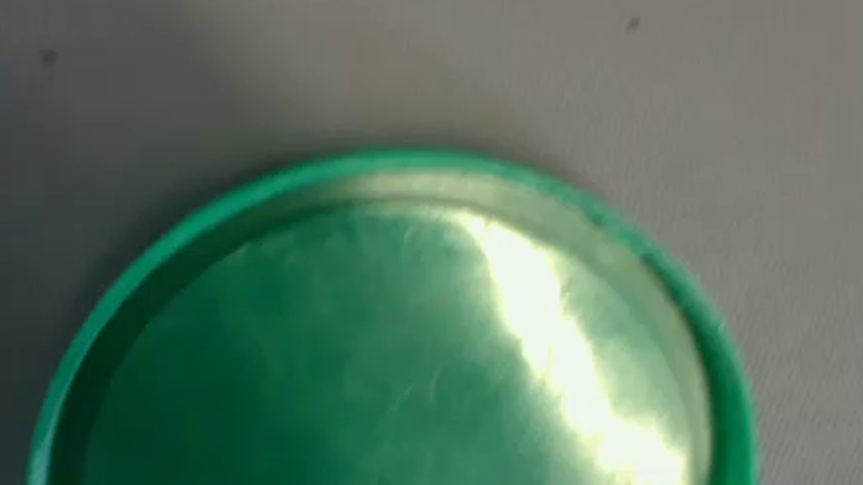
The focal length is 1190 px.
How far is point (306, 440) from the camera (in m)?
0.145
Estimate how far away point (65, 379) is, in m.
0.135
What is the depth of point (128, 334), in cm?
13.7
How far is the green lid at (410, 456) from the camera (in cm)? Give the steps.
Actual size ≈ 8.8 cm
Opposite edges: (29, 478), (753, 438)
Size in the image = √((753 − 29)² + (478 − 438)²) = 725 px
Distance from the camera = focal length × actual size ÷ size in the image = 1190 × 8.8 ÷ 725 = 14.4 cm
